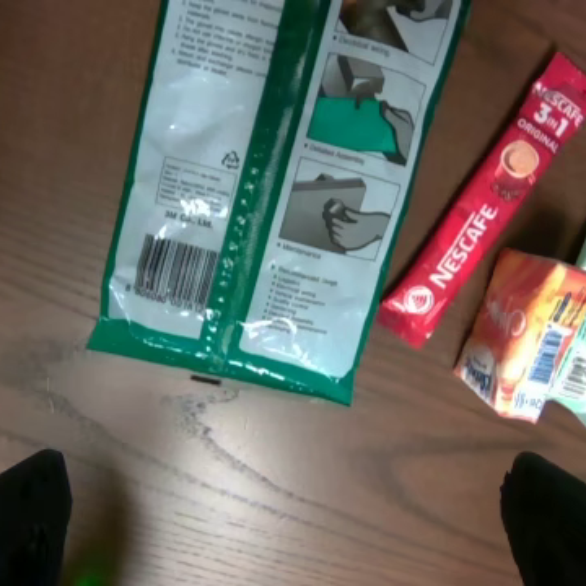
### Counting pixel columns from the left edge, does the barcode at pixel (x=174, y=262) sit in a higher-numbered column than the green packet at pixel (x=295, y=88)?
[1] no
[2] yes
[1]

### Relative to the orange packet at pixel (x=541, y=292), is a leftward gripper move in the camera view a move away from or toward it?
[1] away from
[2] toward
[1]

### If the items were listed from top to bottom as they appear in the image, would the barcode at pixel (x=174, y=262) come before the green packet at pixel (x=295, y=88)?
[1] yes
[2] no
[2]

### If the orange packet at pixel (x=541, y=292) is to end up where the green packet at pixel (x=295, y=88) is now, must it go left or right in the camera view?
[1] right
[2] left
[2]

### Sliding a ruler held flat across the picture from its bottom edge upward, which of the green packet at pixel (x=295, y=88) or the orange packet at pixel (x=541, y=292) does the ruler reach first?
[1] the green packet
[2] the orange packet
[2]

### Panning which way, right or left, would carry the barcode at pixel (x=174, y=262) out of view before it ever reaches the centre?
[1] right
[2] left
[1]

